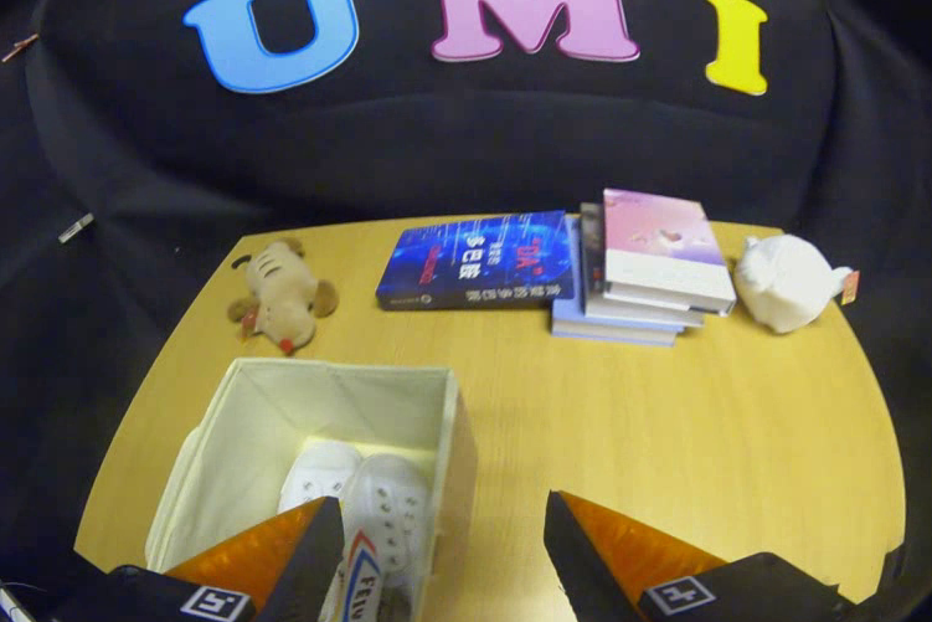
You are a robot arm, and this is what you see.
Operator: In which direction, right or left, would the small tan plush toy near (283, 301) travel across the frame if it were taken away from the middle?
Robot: Left
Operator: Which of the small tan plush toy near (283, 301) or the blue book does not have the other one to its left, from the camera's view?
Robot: The small tan plush toy
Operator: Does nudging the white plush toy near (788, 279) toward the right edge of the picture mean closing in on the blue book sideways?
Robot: No
